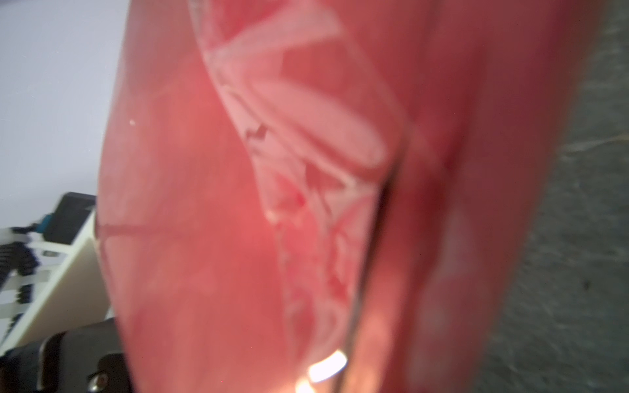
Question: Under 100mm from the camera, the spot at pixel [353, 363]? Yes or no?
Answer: Yes.

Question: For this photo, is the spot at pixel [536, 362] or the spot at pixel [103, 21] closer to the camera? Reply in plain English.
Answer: The spot at pixel [536, 362] is closest.

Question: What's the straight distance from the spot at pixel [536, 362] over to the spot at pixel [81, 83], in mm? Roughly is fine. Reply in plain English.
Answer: That's roughly 679mm.

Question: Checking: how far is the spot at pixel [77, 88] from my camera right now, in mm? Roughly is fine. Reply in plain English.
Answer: It's roughly 423mm from the lens.

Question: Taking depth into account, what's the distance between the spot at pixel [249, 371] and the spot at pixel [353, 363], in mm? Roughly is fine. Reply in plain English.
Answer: Straight line: 28mm.

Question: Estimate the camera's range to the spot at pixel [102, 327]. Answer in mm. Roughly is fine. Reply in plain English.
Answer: Looks like 114mm.

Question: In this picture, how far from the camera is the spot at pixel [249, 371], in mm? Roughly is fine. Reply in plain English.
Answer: It's roughly 58mm from the lens.

